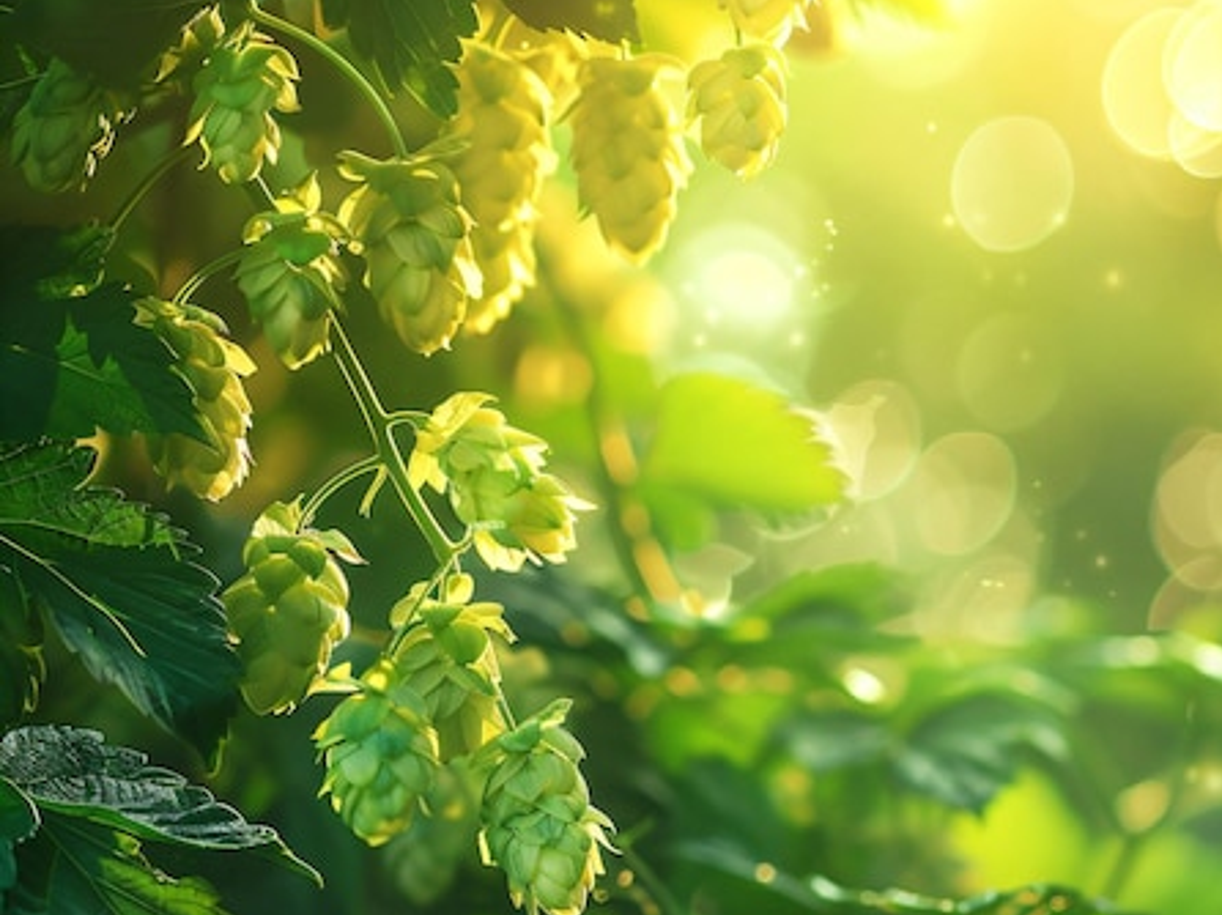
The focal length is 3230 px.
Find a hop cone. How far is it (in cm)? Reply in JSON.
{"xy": [500, 173], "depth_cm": 53.4}
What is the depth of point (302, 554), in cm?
48.6
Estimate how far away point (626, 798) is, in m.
0.732
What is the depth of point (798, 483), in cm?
79.6
